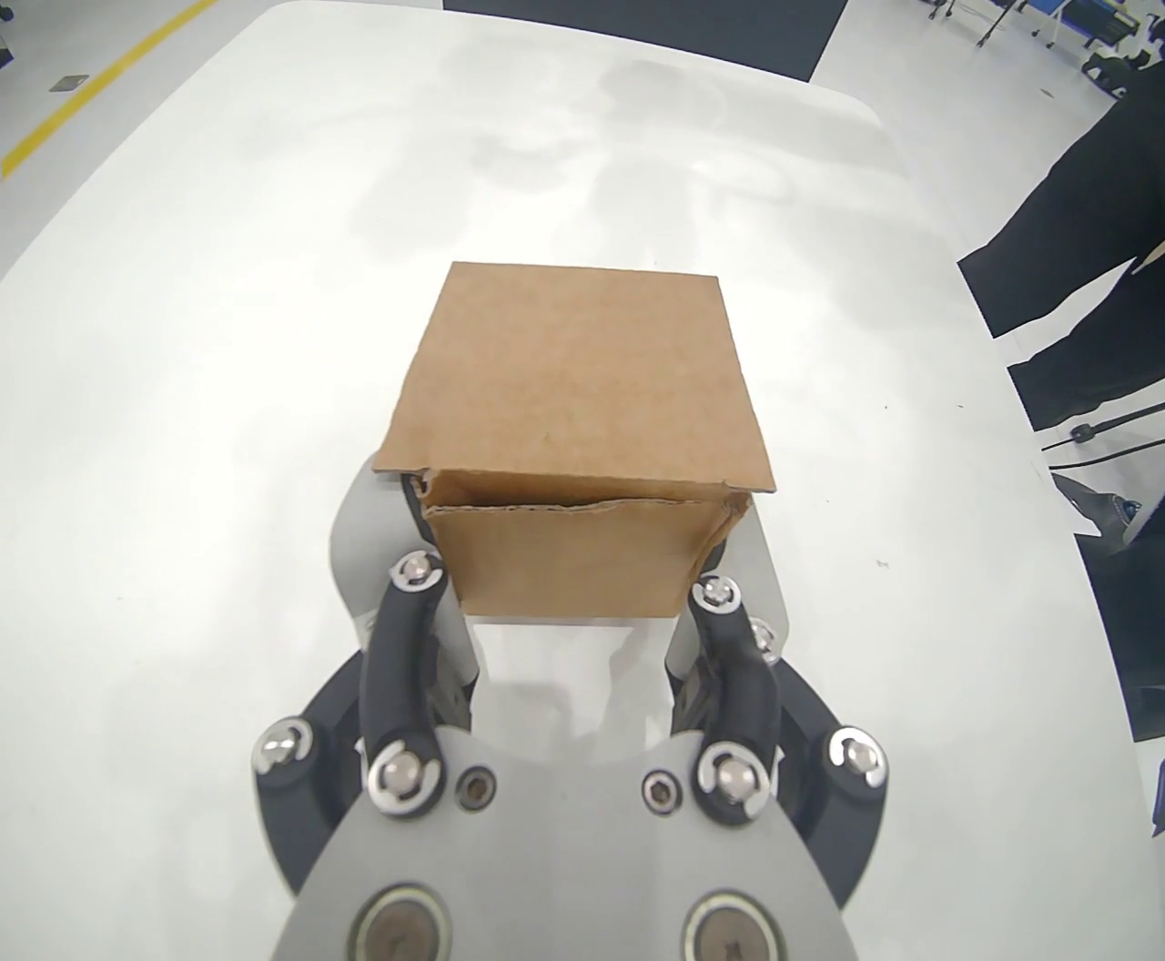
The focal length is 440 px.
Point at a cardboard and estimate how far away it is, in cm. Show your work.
Pixel: (576, 421)
Edge pixels: (386, 436), (764, 449)
Apparent size = √((764 − 386)² + (449 − 436)²) = 378 px
True size ≈ 8.6 cm
Distance = focal length × true size ÷ apparent size = 440 × 8.6 ÷ 378 = 10.0 cm
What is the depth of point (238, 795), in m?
0.13
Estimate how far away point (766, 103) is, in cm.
37.1
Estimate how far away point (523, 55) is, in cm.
35.2
